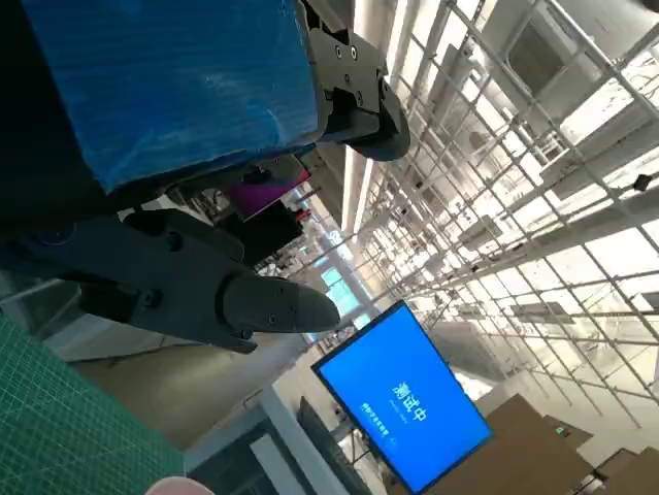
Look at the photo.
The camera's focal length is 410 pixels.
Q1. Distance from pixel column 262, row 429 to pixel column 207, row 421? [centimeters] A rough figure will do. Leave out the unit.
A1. 101

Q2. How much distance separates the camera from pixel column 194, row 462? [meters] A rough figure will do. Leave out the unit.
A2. 1.03

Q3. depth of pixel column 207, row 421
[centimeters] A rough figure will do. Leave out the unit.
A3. 188

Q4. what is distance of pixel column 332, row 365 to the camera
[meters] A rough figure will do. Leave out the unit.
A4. 1.13

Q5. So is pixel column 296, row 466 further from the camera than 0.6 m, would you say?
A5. yep

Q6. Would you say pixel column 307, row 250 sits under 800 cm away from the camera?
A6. yep

